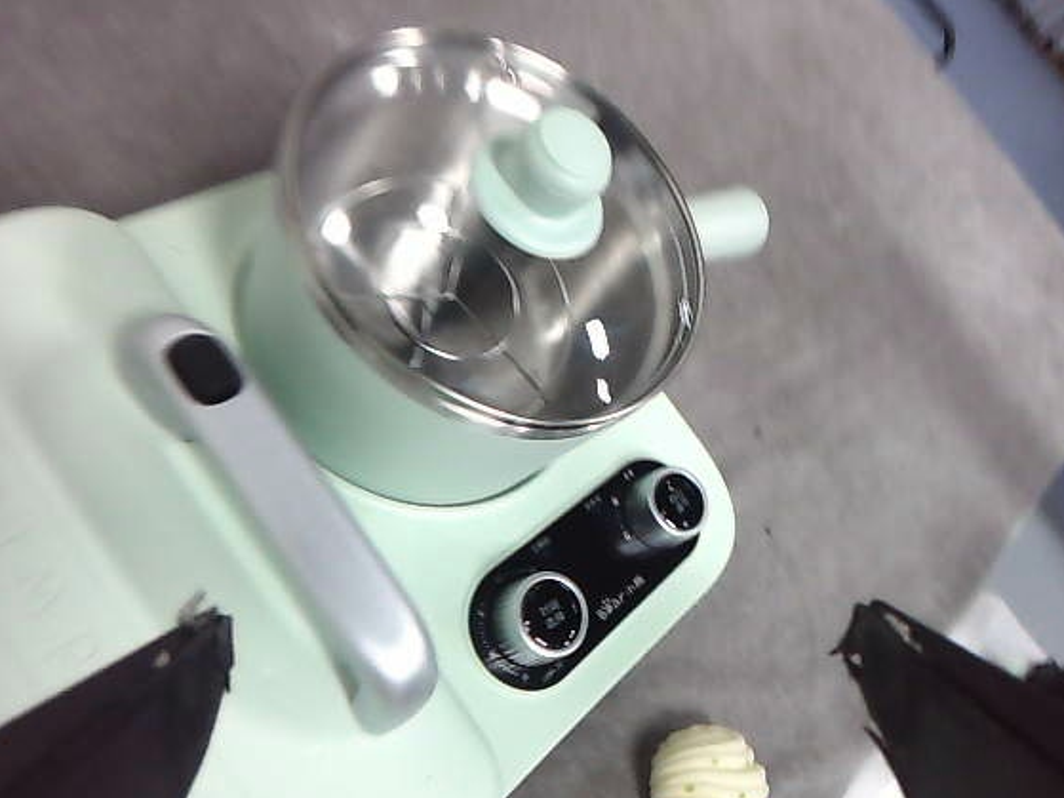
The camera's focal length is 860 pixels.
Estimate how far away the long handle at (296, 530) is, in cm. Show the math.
Real span ≈ 13.7 cm
Opposite edges: (156, 319), (416, 709)
Apparent span = √((416 − 156)² + (709 − 319)²) = 469 px
Depth = focal length × real span ÷ apparent span = 860 × 13.7 ÷ 469 = 25.1 cm
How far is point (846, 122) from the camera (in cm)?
70.3
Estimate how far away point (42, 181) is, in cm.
37.8
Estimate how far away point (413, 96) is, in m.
0.315
